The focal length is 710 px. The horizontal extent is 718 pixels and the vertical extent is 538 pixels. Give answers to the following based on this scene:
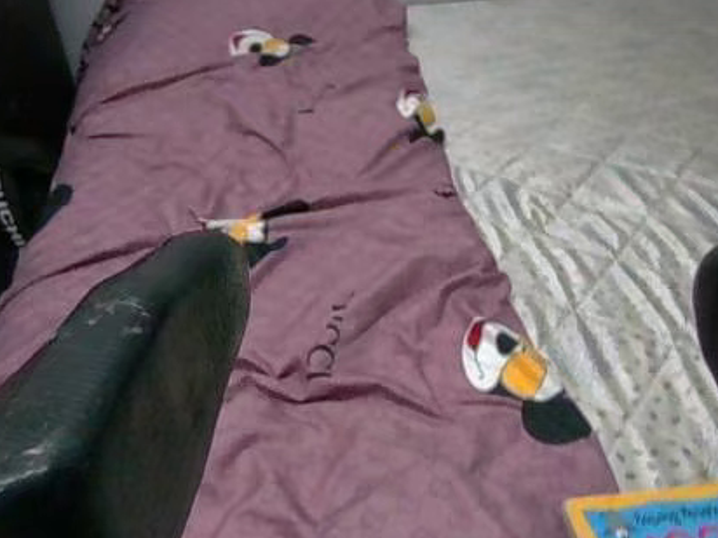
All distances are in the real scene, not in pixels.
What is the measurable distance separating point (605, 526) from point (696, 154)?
57.4cm

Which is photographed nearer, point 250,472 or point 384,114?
point 250,472

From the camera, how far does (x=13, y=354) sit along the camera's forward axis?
0.647 m

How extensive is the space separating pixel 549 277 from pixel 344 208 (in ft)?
0.742

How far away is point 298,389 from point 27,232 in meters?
0.689

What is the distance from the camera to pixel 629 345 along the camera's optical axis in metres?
0.602

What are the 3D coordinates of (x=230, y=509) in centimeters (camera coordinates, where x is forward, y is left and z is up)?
(48.3, 8.3, -15.6)

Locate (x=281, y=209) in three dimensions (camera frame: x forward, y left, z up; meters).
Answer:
(0.766, 0.082, 0.063)

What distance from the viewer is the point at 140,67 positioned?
1.037 metres

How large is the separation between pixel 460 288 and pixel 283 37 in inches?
25.98

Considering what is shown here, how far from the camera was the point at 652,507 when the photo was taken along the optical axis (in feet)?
1.513

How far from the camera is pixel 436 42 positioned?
119.5 cm

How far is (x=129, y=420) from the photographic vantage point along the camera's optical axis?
0.068 metres

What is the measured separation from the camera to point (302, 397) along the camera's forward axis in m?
0.551

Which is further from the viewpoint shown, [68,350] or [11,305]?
[11,305]

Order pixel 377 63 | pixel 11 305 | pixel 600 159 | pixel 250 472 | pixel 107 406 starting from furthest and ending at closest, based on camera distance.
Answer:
pixel 377 63 → pixel 600 159 → pixel 11 305 → pixel 250 472 → pixel 107 406

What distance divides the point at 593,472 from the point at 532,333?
0.521ft

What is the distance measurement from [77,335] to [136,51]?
3.573 ft

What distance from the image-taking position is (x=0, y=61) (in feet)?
3.527

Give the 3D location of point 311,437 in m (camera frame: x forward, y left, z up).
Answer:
(0.525, 0.034, -0.121)

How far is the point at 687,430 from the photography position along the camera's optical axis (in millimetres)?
528

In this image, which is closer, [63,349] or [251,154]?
[63,349]

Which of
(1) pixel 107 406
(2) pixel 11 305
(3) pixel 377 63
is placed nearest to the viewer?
(1) pixel 107 406
